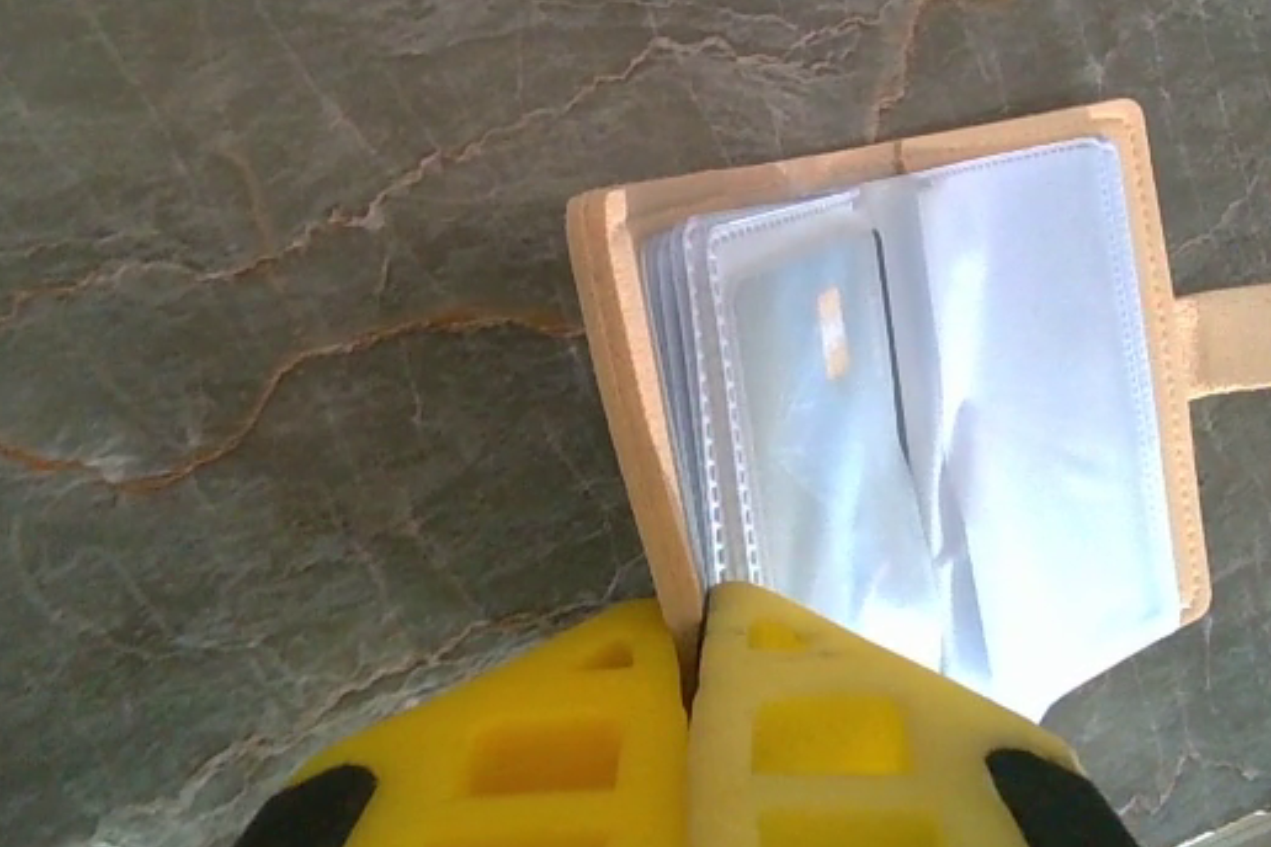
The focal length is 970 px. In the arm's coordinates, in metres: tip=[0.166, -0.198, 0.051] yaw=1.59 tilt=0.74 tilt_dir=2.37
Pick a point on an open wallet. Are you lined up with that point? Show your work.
Open wallet: pixel (905, 407)
Spot straight below the gripper: (539, 558)
Gap right in the picture ~ 0.056 m
Gap up in the picture ~ 0.018 m
Picture right, in the arm's axes = (cos(yaw), sin(yaw)) = (cos(1.59), sin(1.59)) = (-0.019, 1.000)
Picture up, in the arm's axes = (-sin(yaw), cos(yaw)) = (-1.000, -0.019)
Move = gap right * picture right + gap up * picture up = 0.056 * (-0.019, 1.000) + 0.018 * (-1.000, -0.019) = (-0.019, 0.056) m
Target = tip + move = (0.166, -0.198) + (-0.019, 0.056) = (0.147, -0.142) m
Length of the move = sqrt((-0.019)**2 + 0.056**2) = 0.059 m
Lined up (within 0.02 m)? 0.059 >= 0.02, so no
